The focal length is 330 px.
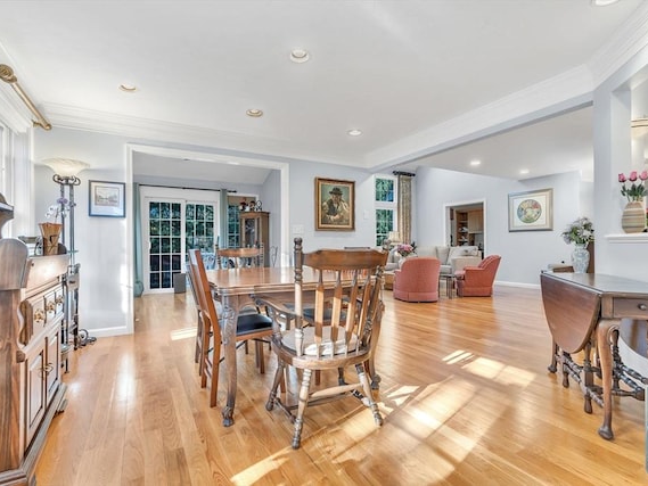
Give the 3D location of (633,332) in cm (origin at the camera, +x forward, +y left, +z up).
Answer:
(185, -177, -51)

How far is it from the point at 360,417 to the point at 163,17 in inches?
103

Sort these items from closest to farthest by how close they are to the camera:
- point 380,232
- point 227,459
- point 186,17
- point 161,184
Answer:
1. point 227,459
2. point 186,17
3. point 161,184
4. point 380,232

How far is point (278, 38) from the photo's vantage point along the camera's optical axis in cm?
224

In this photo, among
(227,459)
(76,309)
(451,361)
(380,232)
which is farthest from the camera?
(380,232)

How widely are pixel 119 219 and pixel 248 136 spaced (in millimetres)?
1821

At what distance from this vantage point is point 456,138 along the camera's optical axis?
3.74 metres

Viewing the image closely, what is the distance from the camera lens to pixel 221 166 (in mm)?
6172

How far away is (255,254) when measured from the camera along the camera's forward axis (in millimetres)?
3257

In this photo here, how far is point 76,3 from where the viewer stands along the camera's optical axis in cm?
190

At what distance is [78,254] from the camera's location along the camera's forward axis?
3494 millimetres

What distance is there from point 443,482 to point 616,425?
3.61ft

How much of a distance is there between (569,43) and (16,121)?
4473 mm

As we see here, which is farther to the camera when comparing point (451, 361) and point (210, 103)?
point (210, 103)

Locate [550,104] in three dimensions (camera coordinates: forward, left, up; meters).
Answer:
(2.86, -1.99, 1.22)

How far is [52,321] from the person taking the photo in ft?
5.49

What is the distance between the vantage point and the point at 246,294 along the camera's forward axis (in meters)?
1.80

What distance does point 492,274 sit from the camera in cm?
573

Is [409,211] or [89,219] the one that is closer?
[89,219]

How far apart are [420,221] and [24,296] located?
348 inches

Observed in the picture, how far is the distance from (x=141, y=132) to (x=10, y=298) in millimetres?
3147

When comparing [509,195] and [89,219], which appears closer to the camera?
[89,219]

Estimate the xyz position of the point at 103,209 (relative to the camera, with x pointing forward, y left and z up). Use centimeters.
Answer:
(355, 237, 35)
